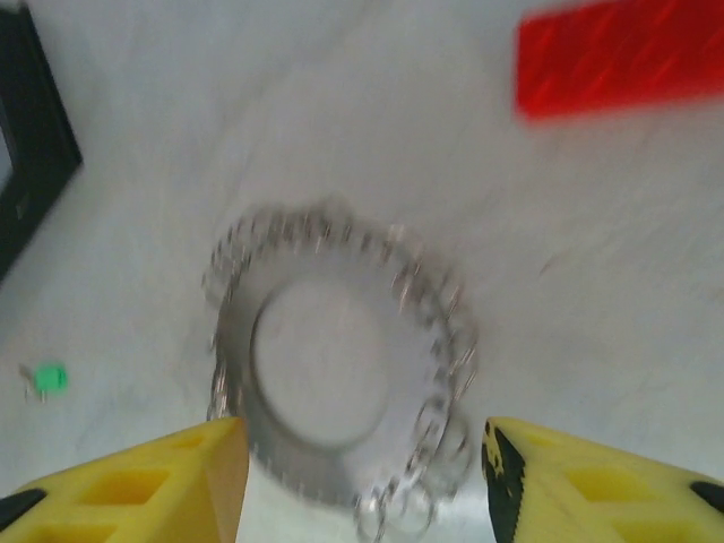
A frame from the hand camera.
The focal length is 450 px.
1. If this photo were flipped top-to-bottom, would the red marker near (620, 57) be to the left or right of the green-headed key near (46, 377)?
right
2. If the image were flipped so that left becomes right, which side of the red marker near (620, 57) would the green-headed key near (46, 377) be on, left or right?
right
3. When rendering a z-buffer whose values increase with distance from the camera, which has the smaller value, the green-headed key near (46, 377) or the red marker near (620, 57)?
the red marker
